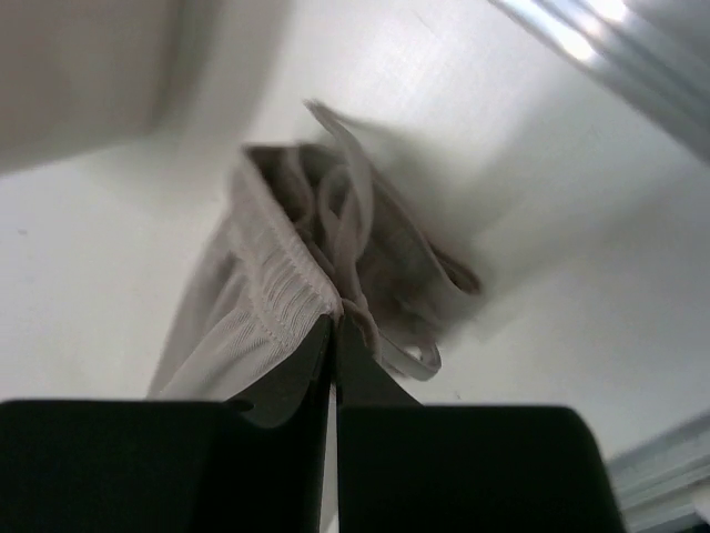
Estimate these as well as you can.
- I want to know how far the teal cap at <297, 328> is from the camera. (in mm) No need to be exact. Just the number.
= Not found
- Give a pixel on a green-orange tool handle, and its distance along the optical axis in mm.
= Not in frame
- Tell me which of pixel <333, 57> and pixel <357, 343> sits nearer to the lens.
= pixel <357, 343>
